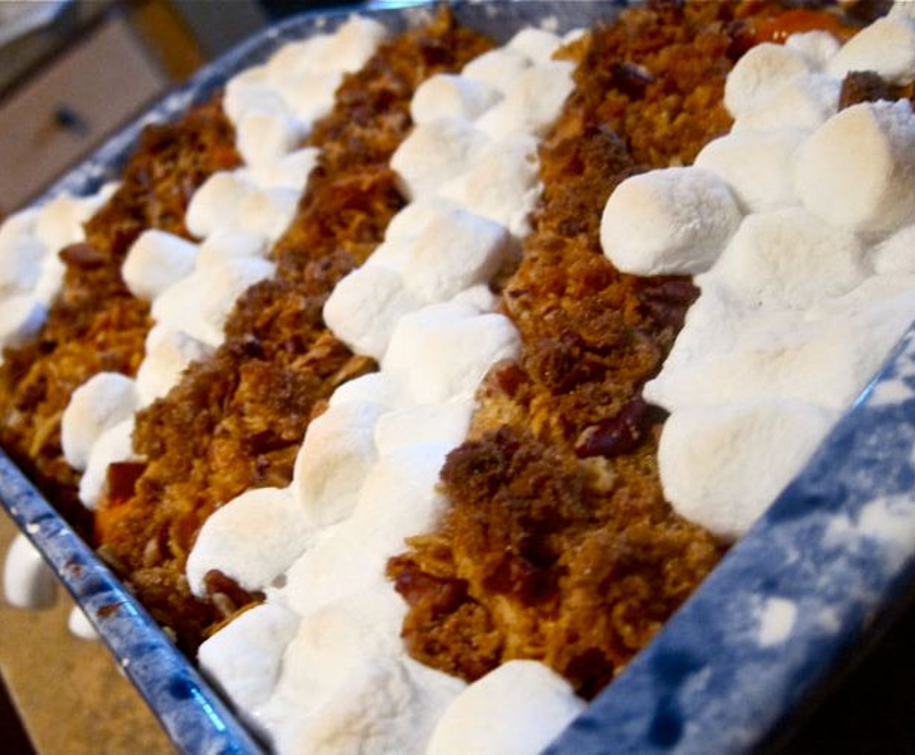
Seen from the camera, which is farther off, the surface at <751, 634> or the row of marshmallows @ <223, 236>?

That would be the row of marshmallows @ <223, 236>.

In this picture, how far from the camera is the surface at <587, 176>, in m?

Roughly 0.362 meters from the viewpoint.

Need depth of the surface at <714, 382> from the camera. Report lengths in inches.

11.9 inches.

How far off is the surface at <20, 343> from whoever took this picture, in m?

Around 0.469 meters.

